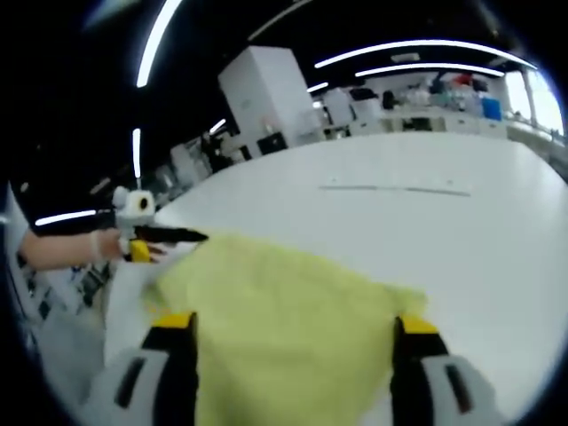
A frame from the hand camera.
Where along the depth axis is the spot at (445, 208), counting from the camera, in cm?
18.8 centimeters
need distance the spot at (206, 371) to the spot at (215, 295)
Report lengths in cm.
9.8 centimeters
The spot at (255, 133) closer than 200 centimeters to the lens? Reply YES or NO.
NO
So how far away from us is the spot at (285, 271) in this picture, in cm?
19.8 centimeters
